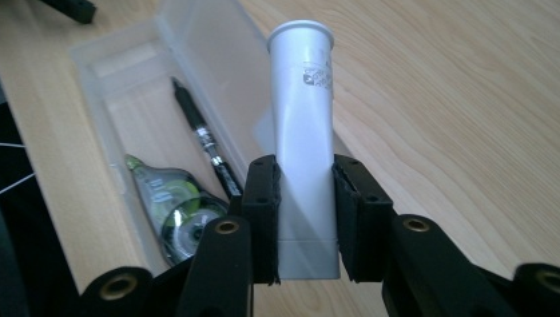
Operator: Tell me the distance between the camera and the green correction-tape roller at column 177, row 212.
Robot: approximately 18.1 cm
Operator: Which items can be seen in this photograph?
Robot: A white cylindrical object, a black gripper, a translucent case, a black pen and a green correction-tape dispenser are visible on or above a wooden table.
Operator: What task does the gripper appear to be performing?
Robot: The gripper appears to be holding a white cylindrical object above a table beside a translucent case.
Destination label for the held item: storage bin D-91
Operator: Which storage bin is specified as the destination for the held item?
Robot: Storage bin D-91
Operator: Work out which of the spot at pixel column 472, row 229 and the spot at pixel column 341, row 103 is closer to the camera.
Robot: the spot at pixel column 472, row 229
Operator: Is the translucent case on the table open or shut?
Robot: Open
